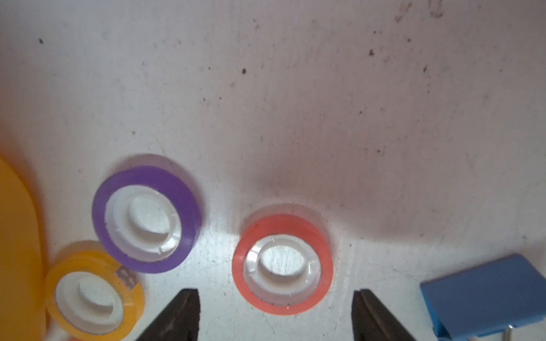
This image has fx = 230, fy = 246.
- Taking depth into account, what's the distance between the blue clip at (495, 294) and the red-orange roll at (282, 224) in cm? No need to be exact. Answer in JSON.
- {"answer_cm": 11}
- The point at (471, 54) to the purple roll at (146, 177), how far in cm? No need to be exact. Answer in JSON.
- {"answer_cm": 16}
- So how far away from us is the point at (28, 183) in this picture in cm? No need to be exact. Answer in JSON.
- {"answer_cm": 13}
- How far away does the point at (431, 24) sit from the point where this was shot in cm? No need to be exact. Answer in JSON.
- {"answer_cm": 9}
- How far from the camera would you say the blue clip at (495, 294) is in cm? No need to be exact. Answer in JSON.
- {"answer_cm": 10}
